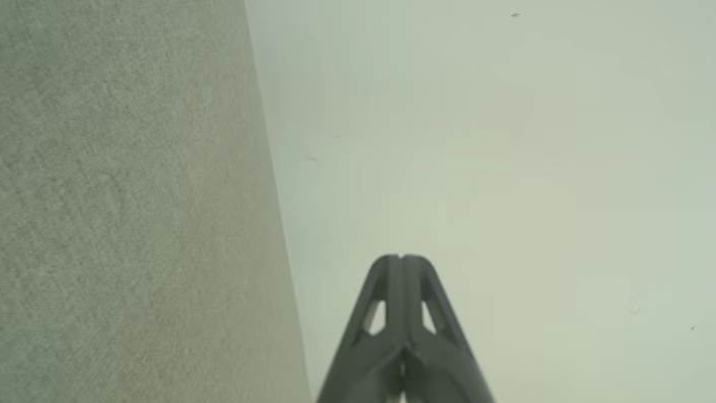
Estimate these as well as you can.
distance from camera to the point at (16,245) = 16.1 cm
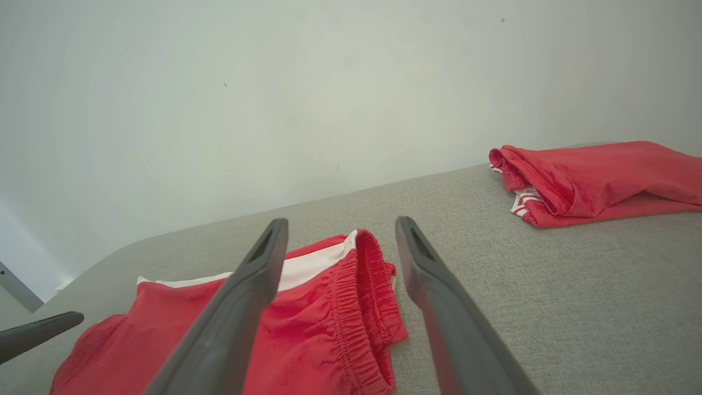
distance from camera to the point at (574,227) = 25.1 cm
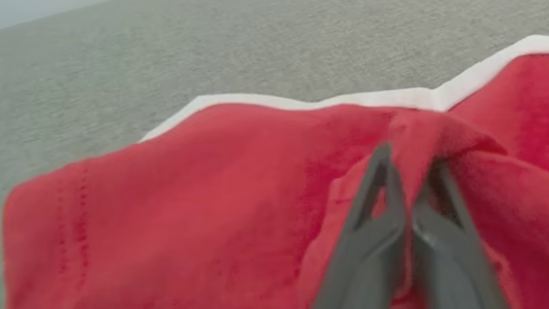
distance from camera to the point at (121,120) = 19.7 cm
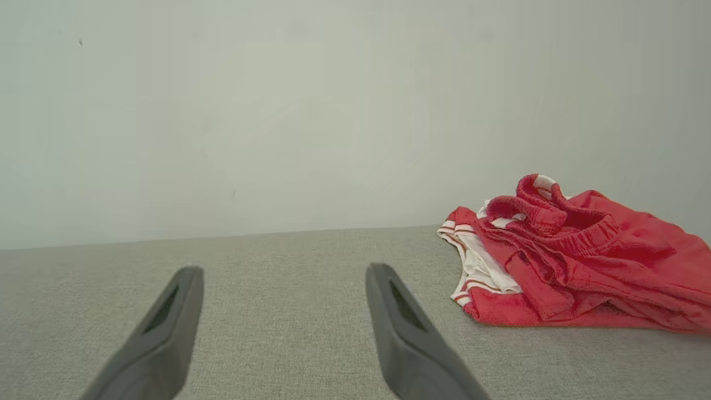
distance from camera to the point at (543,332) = 31.6 cm
